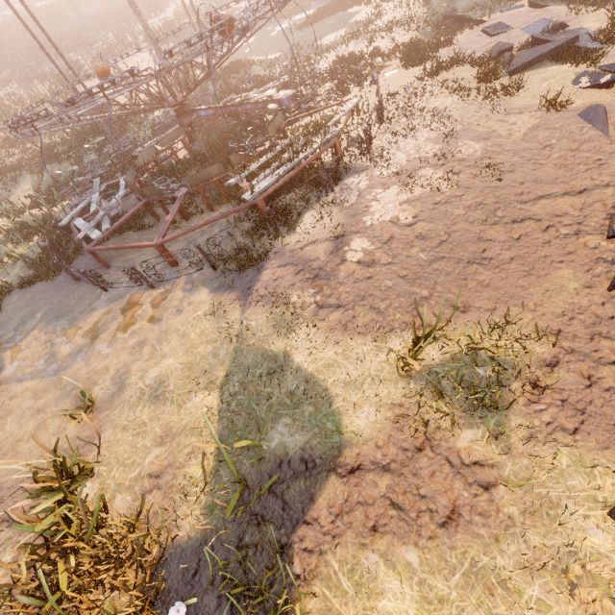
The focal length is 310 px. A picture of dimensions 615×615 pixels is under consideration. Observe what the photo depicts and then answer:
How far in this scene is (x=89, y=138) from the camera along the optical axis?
67.4 ft

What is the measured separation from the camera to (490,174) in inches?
275

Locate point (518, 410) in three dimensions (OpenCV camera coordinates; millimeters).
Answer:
(2907, 1424, 4238)

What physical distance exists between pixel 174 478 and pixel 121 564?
1.14 meters

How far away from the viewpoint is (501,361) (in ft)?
15.5

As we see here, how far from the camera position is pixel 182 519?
14.6 ft

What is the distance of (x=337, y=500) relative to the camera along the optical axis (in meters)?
4.04

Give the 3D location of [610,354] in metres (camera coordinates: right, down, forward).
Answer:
(4.25, 0.65, 4.31)

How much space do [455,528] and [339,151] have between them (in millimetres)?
9484

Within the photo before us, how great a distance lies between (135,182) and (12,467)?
11.1m

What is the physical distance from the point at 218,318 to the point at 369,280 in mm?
3411

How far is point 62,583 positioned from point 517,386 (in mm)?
6828

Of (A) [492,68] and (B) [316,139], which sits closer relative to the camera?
(B) [316,139]

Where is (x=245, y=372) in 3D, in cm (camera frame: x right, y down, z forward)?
(-116, 121, 575)

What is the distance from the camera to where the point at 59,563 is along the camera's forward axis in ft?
14.6

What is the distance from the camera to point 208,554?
387 cm

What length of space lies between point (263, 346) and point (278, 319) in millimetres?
669

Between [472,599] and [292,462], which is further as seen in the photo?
[292,462]

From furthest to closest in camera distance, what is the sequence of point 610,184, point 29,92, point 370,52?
point 29,92
point 370,52
point 610,184

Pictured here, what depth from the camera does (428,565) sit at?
3.38 meters

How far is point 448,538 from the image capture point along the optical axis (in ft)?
11.4

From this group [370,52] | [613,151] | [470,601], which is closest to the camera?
[470,601]

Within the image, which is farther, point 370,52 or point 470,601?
point 370,52
